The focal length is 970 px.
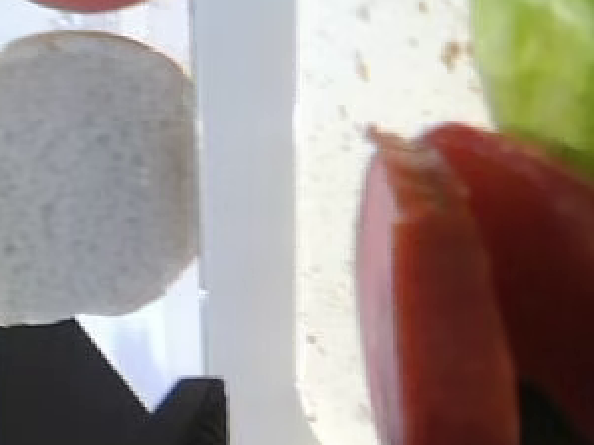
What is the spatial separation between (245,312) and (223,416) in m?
0.151

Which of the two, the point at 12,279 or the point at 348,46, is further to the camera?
the point at 12,279

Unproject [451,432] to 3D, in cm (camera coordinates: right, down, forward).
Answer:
(1.5, 2.0, 9.5)

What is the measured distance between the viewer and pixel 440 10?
0.187m

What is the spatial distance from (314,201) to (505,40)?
12.7 cm

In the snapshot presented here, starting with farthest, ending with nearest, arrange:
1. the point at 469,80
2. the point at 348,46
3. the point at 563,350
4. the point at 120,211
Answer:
the point at 120,211 → the point at 348,46 → the point at 469,80 → the point at 563,350

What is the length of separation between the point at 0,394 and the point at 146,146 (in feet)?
2.043

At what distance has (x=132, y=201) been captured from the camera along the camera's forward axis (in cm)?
27.7

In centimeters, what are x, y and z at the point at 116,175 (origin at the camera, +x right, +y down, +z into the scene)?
(-5.0, -1.3, 27.2)

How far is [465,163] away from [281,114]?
12.3cm

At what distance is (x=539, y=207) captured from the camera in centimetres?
11.9

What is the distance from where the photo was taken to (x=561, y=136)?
0.391 feet

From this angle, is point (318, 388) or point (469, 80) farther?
point (318, 388)

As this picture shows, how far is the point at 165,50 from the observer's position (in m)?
0.290

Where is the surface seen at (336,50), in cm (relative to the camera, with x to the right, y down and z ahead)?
(0.9, -4.0, 22.2)

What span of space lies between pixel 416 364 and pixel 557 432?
0.059 feet

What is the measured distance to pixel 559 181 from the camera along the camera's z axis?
0.117 metres

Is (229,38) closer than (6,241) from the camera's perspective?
Yes

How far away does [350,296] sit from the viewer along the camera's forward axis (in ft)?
0.789

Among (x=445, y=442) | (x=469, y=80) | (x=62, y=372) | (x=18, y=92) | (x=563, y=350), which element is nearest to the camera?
(x=445, y=442)

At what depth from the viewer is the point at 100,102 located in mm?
264

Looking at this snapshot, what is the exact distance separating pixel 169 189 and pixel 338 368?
2.84 inches

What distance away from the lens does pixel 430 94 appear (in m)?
0.195
